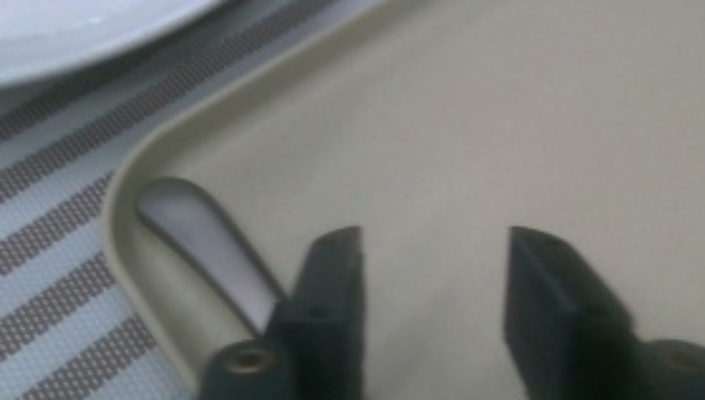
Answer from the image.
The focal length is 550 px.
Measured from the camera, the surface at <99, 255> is 157 millimetres away.
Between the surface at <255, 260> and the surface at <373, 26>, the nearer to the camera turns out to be the surface at <255, 260>.
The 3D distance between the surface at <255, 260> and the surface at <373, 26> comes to 88 millimetres.
